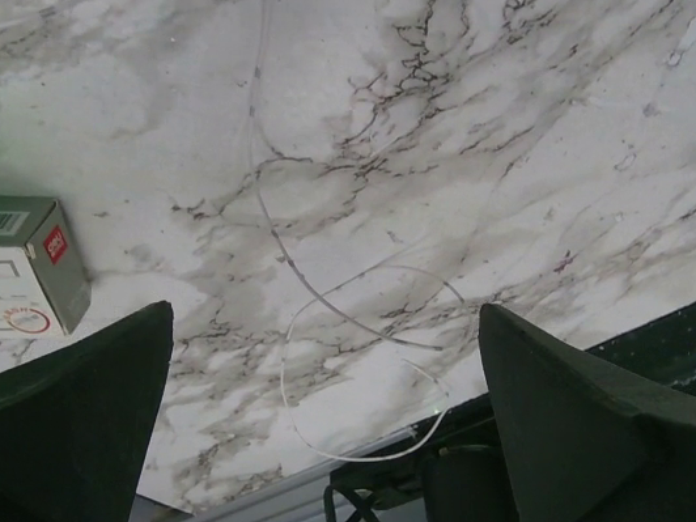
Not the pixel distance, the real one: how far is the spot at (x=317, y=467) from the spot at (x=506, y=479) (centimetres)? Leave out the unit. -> 13.9
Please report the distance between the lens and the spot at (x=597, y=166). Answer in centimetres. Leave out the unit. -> 21.7
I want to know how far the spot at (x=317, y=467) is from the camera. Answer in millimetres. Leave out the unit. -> 392
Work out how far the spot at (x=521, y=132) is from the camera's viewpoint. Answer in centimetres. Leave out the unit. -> 20.4
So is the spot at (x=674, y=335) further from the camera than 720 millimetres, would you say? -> No.
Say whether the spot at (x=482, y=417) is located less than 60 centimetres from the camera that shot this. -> Yes.
